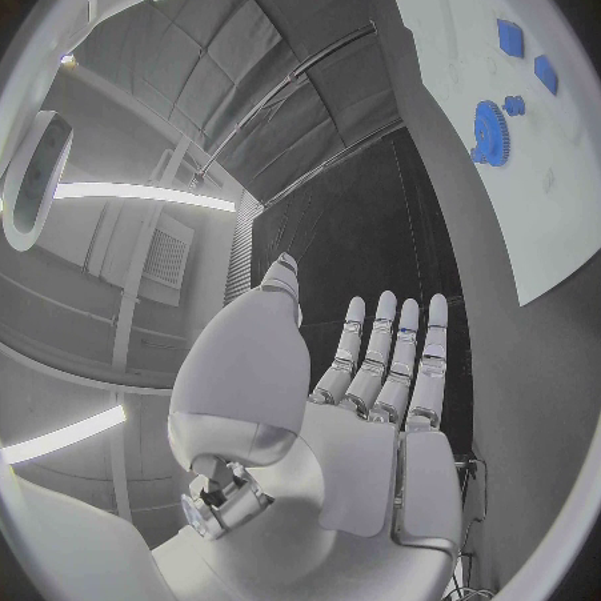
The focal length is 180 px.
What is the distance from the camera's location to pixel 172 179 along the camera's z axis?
184.2 centimetres

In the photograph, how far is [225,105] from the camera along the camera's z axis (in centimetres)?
80.6

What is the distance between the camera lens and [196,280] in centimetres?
203.7

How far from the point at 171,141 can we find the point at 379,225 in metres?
3.065

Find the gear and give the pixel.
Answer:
(489, 128)

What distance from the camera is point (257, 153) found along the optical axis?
1.111 metres

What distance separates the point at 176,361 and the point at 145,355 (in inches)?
14.08

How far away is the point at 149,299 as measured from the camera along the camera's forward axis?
1557 mm

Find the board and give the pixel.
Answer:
(564, 177)

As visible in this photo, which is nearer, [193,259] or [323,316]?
[323,316]

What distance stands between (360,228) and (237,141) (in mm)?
970

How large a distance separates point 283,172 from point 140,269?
5.019ft

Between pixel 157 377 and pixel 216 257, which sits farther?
pixel 216 257

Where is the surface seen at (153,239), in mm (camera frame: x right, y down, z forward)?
(-1653, -550, 1600)

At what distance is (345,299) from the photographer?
838 mm

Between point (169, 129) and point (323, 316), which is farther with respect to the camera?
point (169, 129)

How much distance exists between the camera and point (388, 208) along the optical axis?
2.514 feet

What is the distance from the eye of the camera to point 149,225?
58.38 inches

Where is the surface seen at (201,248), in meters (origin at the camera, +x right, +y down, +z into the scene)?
(-1.307, -0.550, 2.151)
